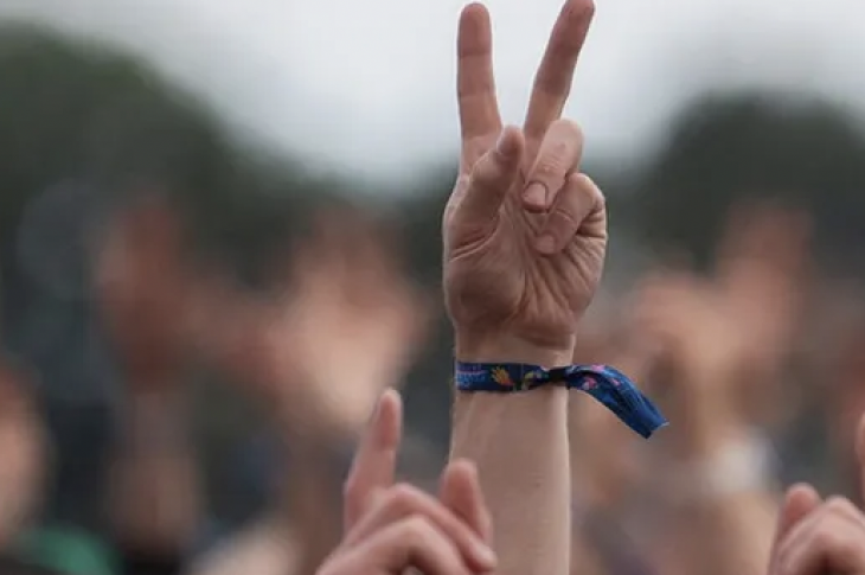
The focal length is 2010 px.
how big is the patterned fabric wristband at column 570, row 378 lengthwise
A rough figure will do.
11 centimeters end to end.
How far from the camera would you say the patterned fabric wristband at column 570, row 378 is? A rough figure will do.
It's about 103 centimeters away.
